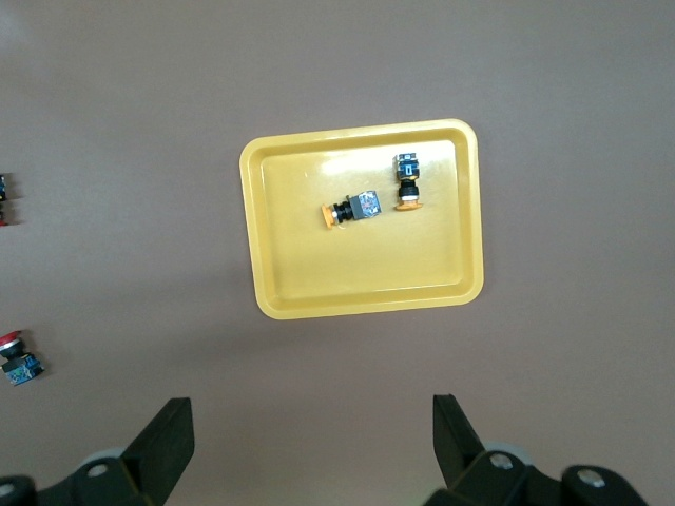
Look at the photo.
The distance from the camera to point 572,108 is 57.3 cm.
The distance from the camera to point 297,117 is 58.7 cm.
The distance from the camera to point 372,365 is 63.7 cm.
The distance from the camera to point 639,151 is 57.8 cm.
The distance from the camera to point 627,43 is 55.9 cm.
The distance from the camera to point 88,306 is 63.8 cm.
